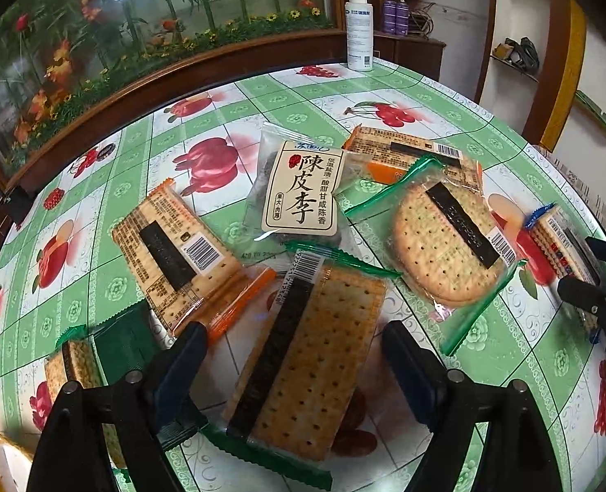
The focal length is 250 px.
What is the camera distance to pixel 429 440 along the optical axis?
0.269ft

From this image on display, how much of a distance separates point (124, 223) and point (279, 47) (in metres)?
1.075

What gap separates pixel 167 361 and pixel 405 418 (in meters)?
0.106

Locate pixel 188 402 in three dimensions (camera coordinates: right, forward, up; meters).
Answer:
(-0.054, 0.094, -0.075)

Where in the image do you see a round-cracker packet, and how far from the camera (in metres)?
(446,241), 0.122 metres

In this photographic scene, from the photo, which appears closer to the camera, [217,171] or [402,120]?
[217,171]

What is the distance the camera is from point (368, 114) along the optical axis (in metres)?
0.246

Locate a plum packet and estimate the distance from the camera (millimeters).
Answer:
(299, 188), 132 millimeters

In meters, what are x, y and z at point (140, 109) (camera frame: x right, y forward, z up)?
(-0.642, 0.750, 0.558)

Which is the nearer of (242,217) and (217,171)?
(242,217)

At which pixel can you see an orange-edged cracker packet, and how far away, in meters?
(175, 249), 0.130 meters

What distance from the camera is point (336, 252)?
123 mm

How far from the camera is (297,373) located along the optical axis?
0.297 ft

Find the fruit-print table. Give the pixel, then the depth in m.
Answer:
[233, 106], 0.285 m

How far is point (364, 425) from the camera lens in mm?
91

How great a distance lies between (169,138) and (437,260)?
301 millimetres

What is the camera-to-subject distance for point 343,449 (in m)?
0.084

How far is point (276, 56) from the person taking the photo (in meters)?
0.859

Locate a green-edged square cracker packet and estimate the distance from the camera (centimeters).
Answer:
[307,355], 9.4 centimeters

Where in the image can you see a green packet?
(81, 363)

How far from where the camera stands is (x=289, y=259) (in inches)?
5.73

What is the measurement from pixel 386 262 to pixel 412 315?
0.034 meters

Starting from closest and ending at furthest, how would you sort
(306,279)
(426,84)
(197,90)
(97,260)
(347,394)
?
(347,394) → (306,279) → (97,260) → (426,84) → (197,90)
